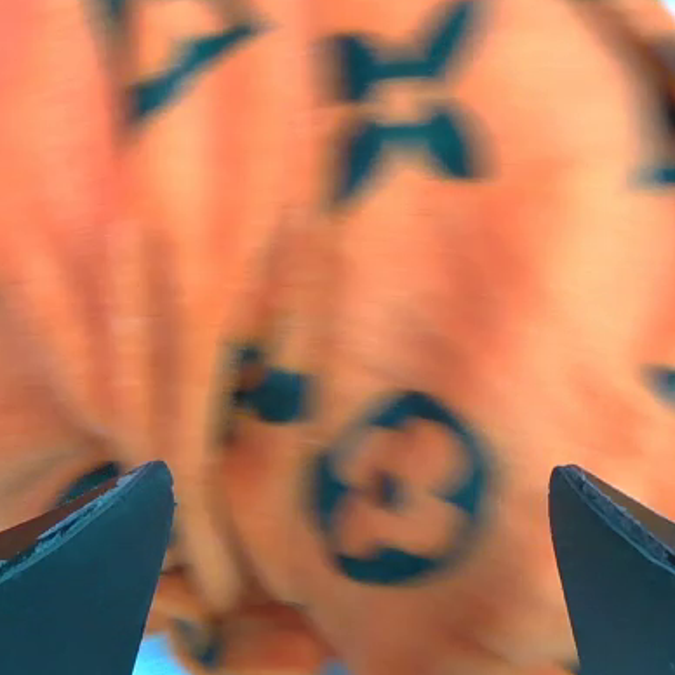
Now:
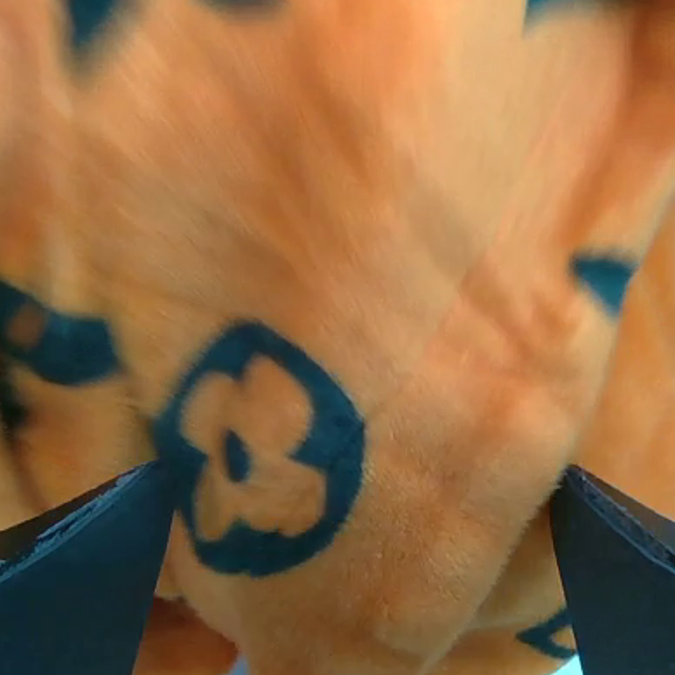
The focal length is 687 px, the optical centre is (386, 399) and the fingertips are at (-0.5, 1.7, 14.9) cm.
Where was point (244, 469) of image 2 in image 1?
[392, 501]
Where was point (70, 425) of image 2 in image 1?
[259, 453]
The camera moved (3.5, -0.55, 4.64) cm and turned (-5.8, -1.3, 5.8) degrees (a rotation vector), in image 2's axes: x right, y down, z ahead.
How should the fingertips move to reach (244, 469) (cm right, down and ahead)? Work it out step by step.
In image 1: (392, 501)
Lens distortion: small
Without the rotation = (392, 501) rotated by (5.8, 1.3, -5.8) degrees = (414, 429)
Disparity in x = 414 - 244 = 170 px
Pixels from centre = 414 - 386 = 28 px
Depth = (focal length × move right - pixels from centre × move ahead) / disparity = (687 × 3.5 - 28 × 4.64) / 170 = (2404.5 - 129.92) / 170 = 2274.58 / 170 = 13.4 cm
Right of the camera = (x - centre x) × depth / focal length = (244 - 386) × 13.4 / 687 = -2.8 cm
Down from the camera = (y - centre y) × depth / focal length = (469 - 399) × 13.4 / 687 = 1.4 cm
From the fingertips = (right, down, depth) - fingertips = (-2.8, 1.4, 13.4) - (-0.5, 1.7, 14.9) = (-2.3, -0.3, -1.5) cm
If I closed now, would that point be between the fingertips? maybe
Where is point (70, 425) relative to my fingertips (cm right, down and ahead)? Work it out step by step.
In image 1: (259, 453)
Lens distortion: small
Without the rotation = (259, 453) rotated by (5.8, 1.3, -5.8) degrees = (278, 395)
Disparity in x = 278 - 70 = 208 px
Pixels from centre = 278 - 386 = -108 px
Depth = (focal length × move right - pixels from centre × move ahead) / disparity = (687 × 3.5 - (-108) × 4.64) / 208 = (2404.5 - (-501.12)) / 208 = 2905.62 / 208 = 14.0 cm
Right of the camera = (x - centre x) × depth / focal length = (70 - 386) × 14.0 / 687 = -6.4 cm
Down from the camera = (y - centre y) × depth / focal length = (425 - 399) × 14.0 / 687 = 0.5 cm
From the fingertips = (right, down, depth) - fingertips = (-6.4, 0.5, 14.0) - (-0.5, 1.7, 14.9) = (-5.9, -1.2, -0.9) cm
If I closed now, would that point be between the fingertips? no
